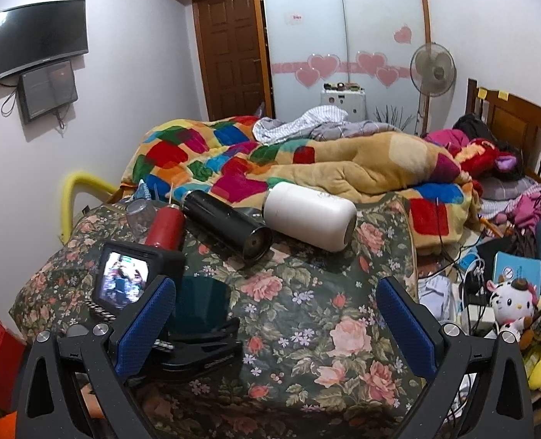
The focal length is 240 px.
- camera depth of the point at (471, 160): 66.4 cm
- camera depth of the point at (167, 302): 10.5 cm
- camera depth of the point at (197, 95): 261.0 cm
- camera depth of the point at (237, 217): 36.6 cm
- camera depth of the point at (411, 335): 7.5 cm
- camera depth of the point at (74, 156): 107.0 cm
